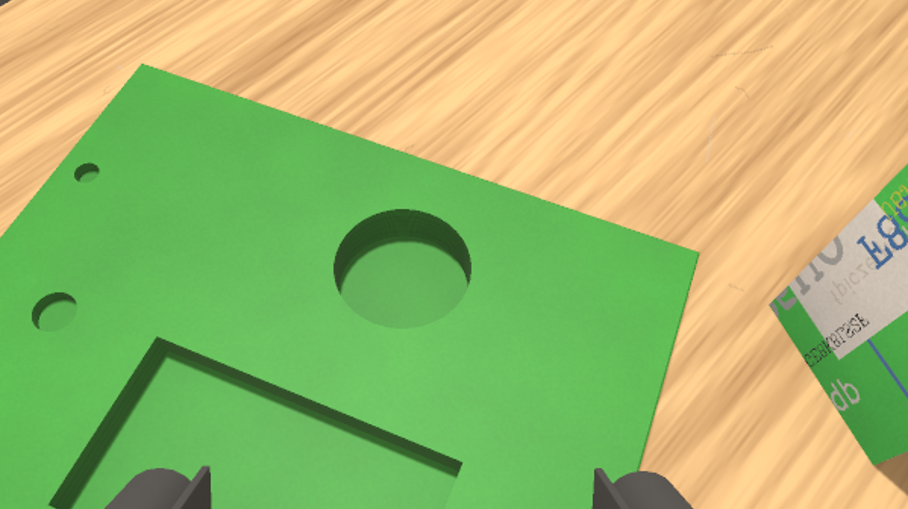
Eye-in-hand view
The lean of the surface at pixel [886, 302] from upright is 0 degrees.
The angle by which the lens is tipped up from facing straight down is 31 degrees.
